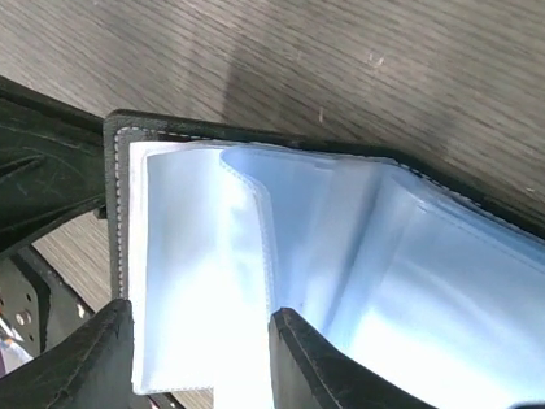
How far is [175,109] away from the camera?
202 millimetres

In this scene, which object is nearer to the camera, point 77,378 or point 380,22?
point 77,378

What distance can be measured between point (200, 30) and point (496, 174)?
0.327 feet

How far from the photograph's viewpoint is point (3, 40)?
27.1 centimetres

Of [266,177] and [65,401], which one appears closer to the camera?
[65,401]

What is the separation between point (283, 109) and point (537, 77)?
0.069m

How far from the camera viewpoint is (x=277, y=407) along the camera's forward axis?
0.121m

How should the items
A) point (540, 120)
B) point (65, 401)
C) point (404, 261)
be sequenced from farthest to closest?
1. point (404, 261)
2. point (540, 120)
3. point (65, 401)

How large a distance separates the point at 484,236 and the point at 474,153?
1.9 centimetres

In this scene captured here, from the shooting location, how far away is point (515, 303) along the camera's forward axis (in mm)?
131

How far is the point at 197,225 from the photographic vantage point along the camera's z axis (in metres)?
0.150

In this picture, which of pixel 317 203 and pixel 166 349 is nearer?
pixel 317 203

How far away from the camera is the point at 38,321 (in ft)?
1.132

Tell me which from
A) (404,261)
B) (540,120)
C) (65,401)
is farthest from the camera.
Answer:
(404,261)

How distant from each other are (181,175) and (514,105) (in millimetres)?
78

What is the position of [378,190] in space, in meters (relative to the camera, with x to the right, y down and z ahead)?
(0.026, -0.003, 0.147)

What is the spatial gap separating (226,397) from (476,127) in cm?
10.7

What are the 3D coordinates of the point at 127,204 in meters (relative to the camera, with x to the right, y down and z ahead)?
(-0.041, 0.000, 0.154)

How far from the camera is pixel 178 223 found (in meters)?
0.150

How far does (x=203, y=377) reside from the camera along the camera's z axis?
0.172m

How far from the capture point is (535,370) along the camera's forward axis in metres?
0.131

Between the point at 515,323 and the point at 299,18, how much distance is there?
0.094m

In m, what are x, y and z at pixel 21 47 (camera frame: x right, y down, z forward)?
(-0.120, -0.075, 0.262)
